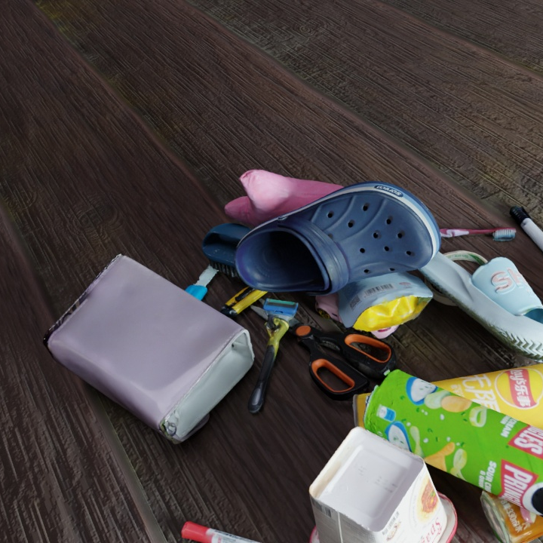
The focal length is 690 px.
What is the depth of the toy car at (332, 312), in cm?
85.3
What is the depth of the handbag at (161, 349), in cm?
79.9
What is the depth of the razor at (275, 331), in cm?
81.8
